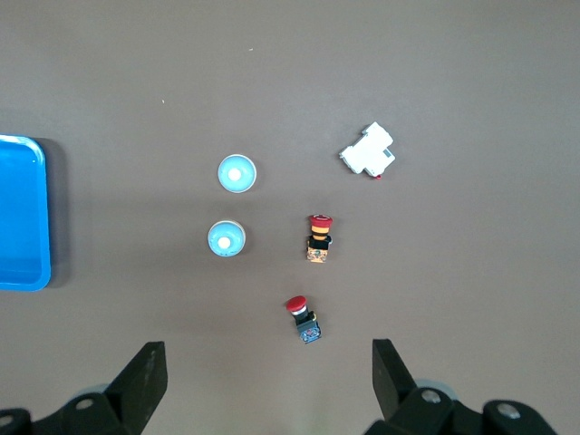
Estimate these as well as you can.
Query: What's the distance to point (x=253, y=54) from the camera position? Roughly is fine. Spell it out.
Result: Twenty-two inches.
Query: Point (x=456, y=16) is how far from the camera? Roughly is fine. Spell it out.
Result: Twenty-two inches.
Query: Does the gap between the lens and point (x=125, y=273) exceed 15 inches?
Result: Yes.
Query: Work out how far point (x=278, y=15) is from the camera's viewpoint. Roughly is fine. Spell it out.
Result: Twenty-two inches.
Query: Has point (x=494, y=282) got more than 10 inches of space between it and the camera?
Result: Yes.
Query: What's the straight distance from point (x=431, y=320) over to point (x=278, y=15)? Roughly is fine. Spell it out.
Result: Twenty-three inches.
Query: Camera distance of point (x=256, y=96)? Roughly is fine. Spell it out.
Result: Twenty-three inches.
